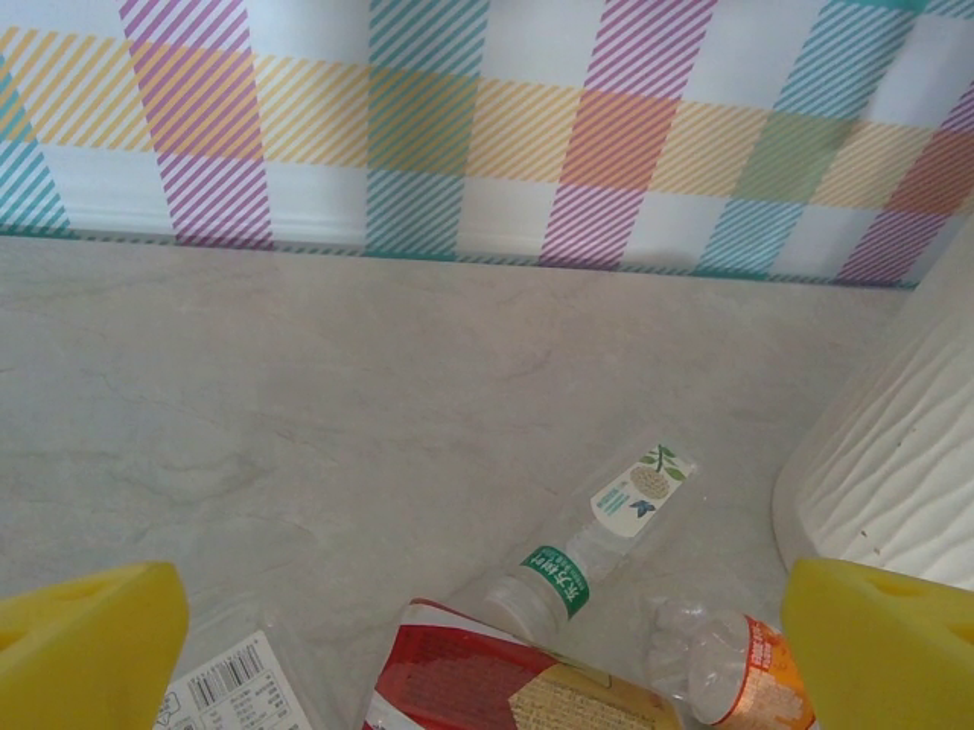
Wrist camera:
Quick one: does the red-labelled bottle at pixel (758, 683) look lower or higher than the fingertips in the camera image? lower
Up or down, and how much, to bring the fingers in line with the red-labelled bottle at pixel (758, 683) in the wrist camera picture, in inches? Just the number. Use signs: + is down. 7.7
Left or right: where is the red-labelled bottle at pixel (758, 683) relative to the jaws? right
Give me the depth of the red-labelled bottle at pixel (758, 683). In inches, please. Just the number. 11.5
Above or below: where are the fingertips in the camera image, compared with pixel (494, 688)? above
